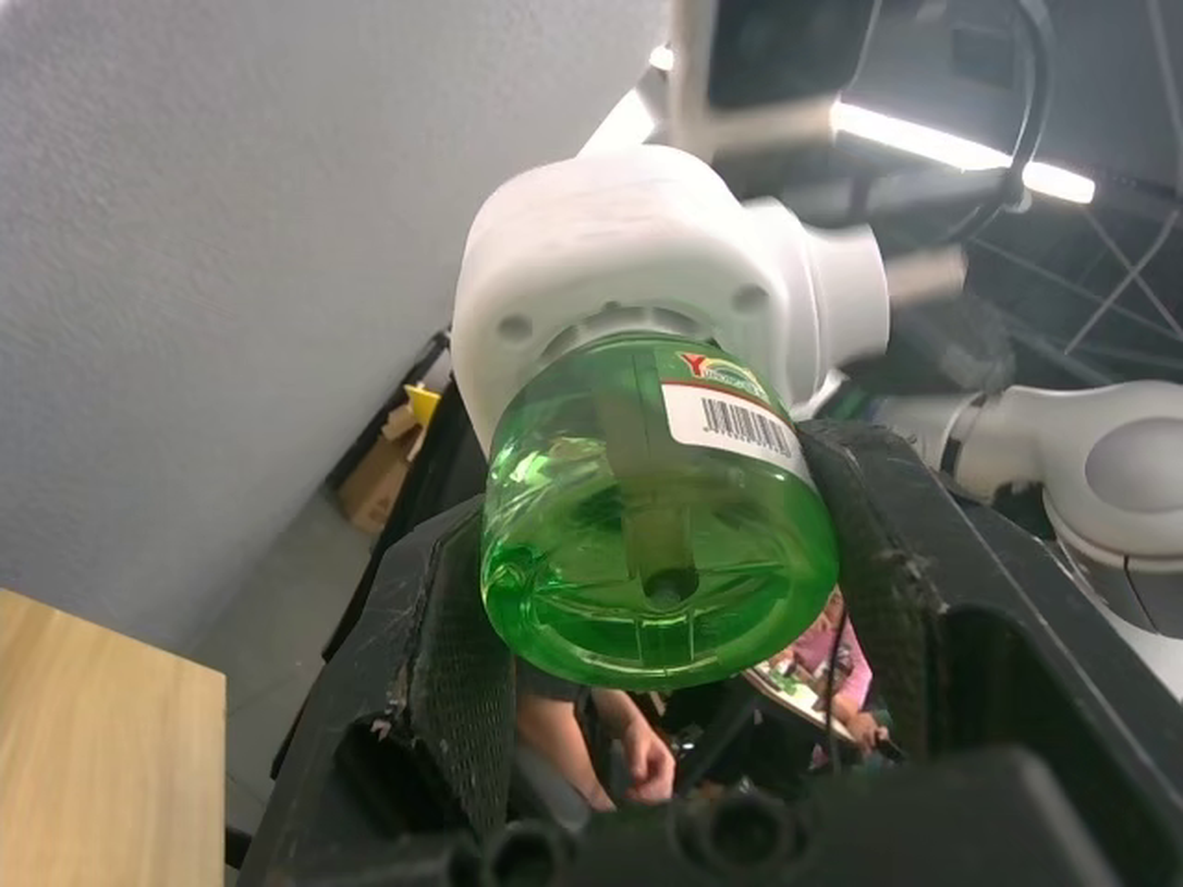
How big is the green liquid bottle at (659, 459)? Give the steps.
True size ≈ 4.6 cm
Edge pixels: (659, 335), (659, 686)
Size in pixels = 686 − 335 = 351 px
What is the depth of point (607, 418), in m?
0.08
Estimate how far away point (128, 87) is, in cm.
45.9
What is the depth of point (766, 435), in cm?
8.2
